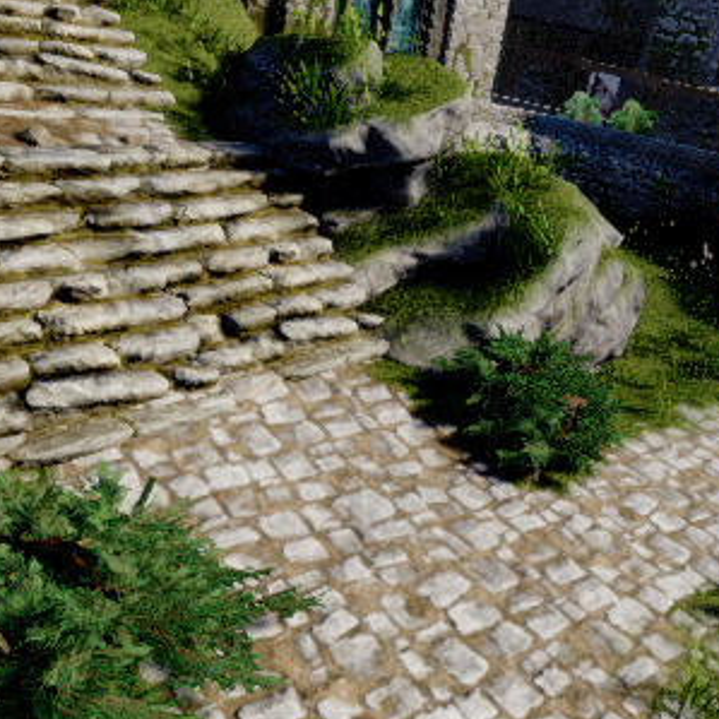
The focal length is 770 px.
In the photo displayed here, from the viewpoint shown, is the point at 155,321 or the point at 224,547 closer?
the point at 224,547

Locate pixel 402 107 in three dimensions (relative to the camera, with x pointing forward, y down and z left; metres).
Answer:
(9.78, -3.26, -0.60)

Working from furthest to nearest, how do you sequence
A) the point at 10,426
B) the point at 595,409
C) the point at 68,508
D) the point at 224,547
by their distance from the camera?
the point at 595,409, the point at 10,426, the point at 224,547, the point at 68,508

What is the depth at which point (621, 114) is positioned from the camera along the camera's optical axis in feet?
68.7

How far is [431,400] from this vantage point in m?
8.36

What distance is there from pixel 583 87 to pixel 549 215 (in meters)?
34.0

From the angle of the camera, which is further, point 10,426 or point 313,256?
point 313,256

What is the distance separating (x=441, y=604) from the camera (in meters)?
5.81

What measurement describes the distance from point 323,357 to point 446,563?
115 inches

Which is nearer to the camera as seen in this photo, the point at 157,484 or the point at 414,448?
the point at 157,484

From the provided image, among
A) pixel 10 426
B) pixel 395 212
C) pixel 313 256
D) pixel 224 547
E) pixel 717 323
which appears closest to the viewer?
pixel 224 547

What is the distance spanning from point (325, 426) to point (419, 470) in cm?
99

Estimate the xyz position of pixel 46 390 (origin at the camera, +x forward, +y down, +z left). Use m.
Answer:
(6.61, 0.23, 2.40)

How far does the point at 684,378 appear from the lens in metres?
11.5

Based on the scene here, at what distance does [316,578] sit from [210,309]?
11.0 feet

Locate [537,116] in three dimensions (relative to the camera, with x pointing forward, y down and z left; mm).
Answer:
(19592, -6449, -4753)

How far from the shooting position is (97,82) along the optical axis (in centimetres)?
1002

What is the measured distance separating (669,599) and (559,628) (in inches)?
48.0

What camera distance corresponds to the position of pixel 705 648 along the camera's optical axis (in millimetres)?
5786

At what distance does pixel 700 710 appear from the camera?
16.4 feet

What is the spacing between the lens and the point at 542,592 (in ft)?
20.0

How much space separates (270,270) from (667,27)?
3527 cm

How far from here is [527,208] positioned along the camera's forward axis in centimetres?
1030
